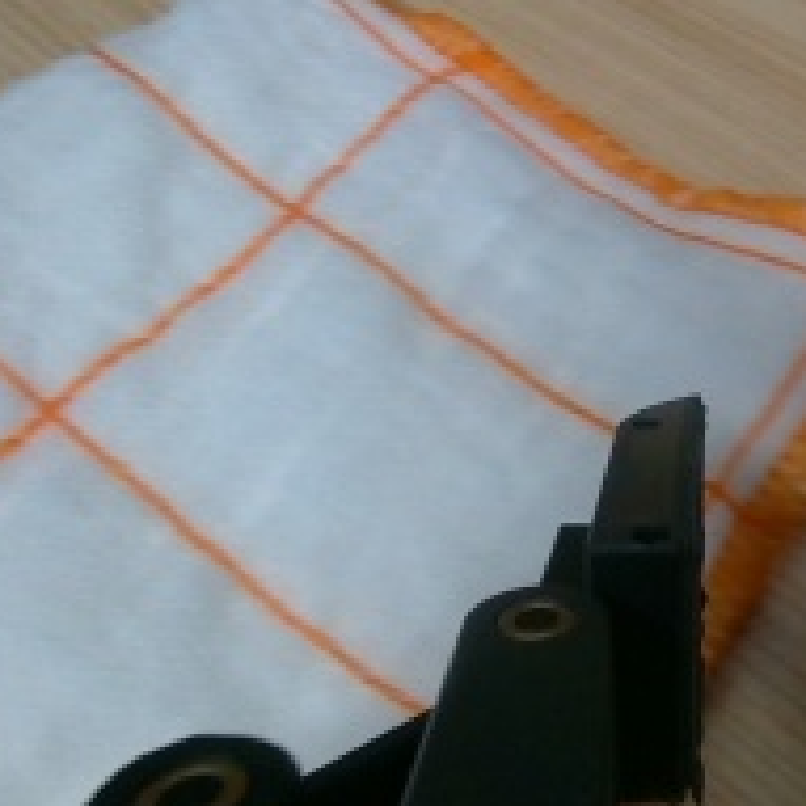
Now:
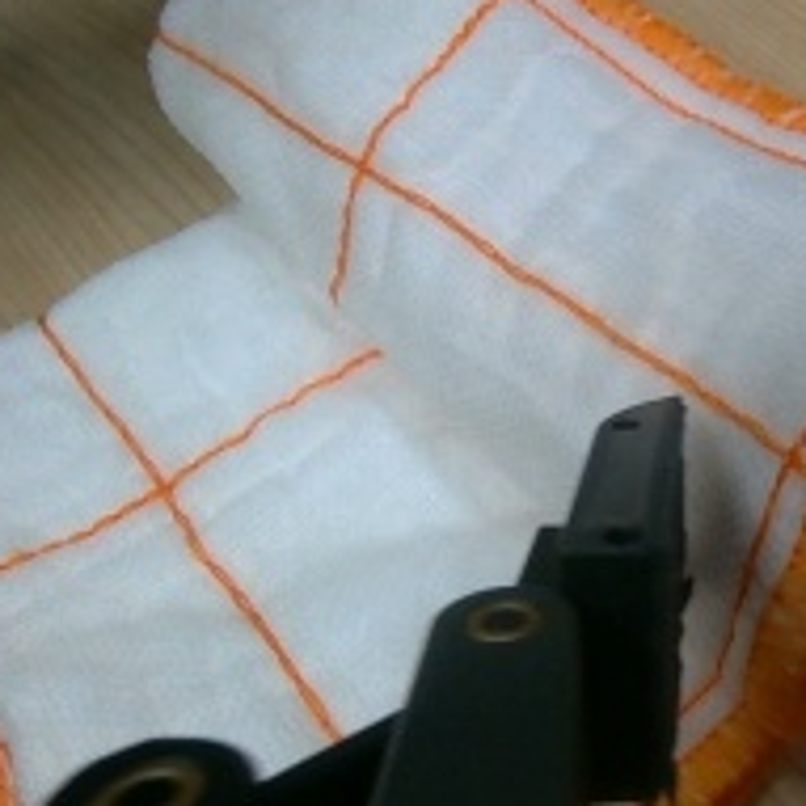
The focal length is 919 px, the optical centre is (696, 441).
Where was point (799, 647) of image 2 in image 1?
moved
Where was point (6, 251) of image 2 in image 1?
out of view
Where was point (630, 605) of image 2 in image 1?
on the gripper
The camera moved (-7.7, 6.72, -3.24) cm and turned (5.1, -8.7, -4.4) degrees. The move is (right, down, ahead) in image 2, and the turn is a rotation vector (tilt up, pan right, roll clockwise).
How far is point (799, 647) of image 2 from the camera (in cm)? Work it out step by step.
Match in image 1: it moved, so can't triangulate
Depth by eye ≈ 9.7 cm
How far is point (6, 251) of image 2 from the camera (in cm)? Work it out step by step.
Match in image 1: out of view, so can't triangulate
Depth by eye ≈ 17.9 cm
